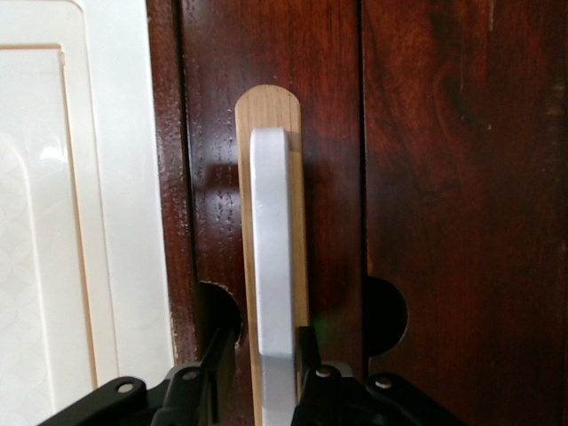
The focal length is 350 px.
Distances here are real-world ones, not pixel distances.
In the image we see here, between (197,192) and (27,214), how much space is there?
0.275 feet

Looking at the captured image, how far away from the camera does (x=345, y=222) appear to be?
0.163 meters

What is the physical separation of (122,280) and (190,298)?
0.113 feet

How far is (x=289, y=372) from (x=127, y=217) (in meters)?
0.103

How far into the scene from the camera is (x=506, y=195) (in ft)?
0.531

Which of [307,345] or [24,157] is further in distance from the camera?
[24,157]

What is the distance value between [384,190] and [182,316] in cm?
11.6

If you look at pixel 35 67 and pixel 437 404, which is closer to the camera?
pixel 437 404

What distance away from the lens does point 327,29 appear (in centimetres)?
15.2

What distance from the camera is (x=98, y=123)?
0.521 ft

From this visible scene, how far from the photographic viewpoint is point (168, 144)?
0.524 feet

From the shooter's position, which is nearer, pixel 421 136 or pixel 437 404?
pixel 437 404

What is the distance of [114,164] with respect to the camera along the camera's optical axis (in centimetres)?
16.1

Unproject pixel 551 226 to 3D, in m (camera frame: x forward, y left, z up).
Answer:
(0.164, -0.127, -0.004)

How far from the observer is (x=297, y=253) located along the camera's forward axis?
157 millimetres

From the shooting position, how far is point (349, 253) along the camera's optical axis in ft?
0.540

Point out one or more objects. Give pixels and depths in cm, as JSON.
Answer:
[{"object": "white loop handle", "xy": [272, 248], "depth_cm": 13.2}, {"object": "pale wood strip", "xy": [266, 106], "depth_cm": 15.4}]

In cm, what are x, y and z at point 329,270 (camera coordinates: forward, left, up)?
(16.6, -2.1, -2.5)
